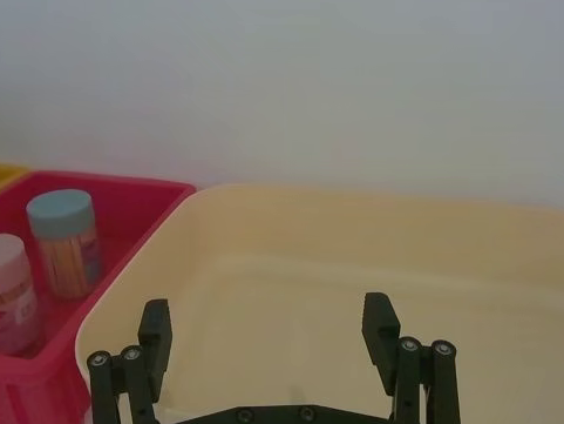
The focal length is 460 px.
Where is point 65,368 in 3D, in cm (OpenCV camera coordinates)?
(-11.5, 8.3, 23.6)

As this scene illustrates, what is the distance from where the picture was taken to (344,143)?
0.402 m

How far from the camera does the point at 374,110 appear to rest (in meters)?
0.383

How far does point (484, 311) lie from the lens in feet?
1.220

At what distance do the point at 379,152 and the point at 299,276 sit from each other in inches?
4.99

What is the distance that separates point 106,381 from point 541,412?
0.887 feet

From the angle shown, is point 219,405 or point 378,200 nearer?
point 219,405

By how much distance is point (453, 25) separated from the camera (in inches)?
13.52

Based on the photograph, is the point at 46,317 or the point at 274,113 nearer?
the point at 46,317

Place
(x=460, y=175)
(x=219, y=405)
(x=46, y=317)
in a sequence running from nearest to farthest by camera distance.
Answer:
(x=219, y=405) < (x=46, y=317) < (x=460, y=175)

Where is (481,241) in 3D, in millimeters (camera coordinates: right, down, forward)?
(163, 24, 389)

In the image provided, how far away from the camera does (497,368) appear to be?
32.2cm

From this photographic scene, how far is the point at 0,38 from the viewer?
42.2 centimetres

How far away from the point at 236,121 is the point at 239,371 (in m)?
0.217

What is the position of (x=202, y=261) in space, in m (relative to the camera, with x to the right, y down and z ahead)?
(-0.070, 0.043, 0.402)

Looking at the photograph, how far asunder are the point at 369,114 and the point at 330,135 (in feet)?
0.124

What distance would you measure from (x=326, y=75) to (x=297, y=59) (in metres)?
0.027

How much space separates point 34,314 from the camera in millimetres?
307

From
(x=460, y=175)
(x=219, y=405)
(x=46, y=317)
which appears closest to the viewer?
(x=219, y=405)

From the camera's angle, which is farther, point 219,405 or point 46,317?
point 46,317

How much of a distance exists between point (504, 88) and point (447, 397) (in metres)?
0.289

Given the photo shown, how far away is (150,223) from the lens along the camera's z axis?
1.400 ft

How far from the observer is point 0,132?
46.7cm
